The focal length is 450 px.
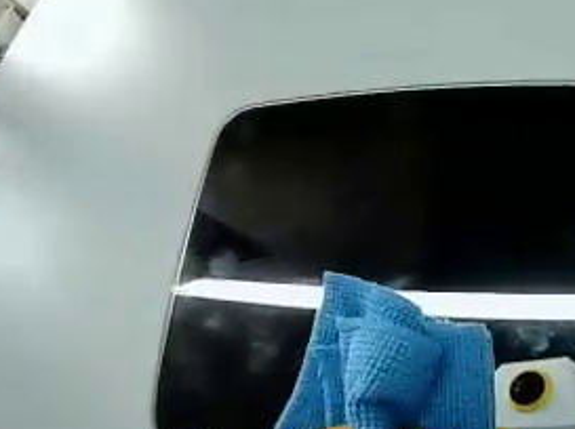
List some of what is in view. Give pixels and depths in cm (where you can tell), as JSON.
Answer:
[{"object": "blue cleaning cloth", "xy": [382, 362], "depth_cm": 10.2}, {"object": "dark rectangular mirror", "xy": [496, 207]}]

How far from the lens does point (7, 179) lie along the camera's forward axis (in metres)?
0.349

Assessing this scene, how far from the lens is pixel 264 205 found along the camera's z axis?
0.183 meters

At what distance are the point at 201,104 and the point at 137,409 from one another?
6.25 inches

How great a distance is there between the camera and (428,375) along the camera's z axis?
10.2 cm

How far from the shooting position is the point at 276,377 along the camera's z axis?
0.152 metres

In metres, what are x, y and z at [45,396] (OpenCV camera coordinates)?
(-0.148, 0.105, 0.221)

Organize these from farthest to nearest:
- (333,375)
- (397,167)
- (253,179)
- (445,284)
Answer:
(253,179)
(397,167)
(445,284)
(333,375)

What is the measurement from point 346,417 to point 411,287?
0.181 ft

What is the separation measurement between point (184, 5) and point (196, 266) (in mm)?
208

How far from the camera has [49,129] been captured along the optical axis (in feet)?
1.087

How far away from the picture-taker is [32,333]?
0.810 feet

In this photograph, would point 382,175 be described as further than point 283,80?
No

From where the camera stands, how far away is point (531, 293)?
119 mm

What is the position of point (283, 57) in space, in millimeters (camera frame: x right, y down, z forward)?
(-4, -80, 217)

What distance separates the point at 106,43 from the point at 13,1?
4.626m

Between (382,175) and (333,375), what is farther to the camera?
(382,175)

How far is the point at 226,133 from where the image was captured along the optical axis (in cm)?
21.1
